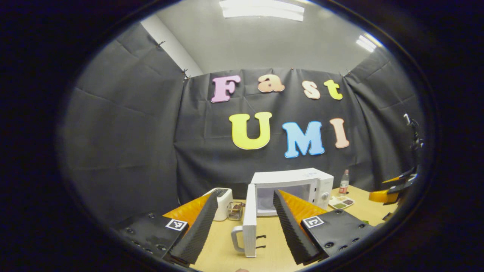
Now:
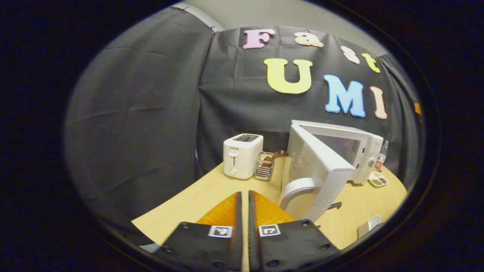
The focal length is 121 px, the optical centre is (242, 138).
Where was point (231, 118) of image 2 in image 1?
[205, 173]
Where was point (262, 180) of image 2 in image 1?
[235, 220]
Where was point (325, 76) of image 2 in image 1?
[284, 125]
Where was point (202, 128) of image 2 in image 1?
[180, 180]
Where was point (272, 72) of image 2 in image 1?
[236, 130]
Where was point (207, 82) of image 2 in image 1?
[180, 139]
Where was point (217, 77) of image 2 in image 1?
[190, 135]
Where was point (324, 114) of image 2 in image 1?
[285, 160]
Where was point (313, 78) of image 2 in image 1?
[273, 129]
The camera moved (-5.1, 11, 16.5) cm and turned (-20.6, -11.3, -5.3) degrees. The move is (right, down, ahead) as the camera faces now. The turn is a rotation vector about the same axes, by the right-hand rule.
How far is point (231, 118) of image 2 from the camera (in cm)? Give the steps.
Match in image 1: (205, 173)
Lens distortion: too large to triangulate
Depth by eye ≈ 82.6 cm
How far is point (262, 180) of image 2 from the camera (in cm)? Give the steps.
Match in image 1: (235, 220)
Lens distortion: too large to triangulate
Depth by eye ≈ 49.6 cm
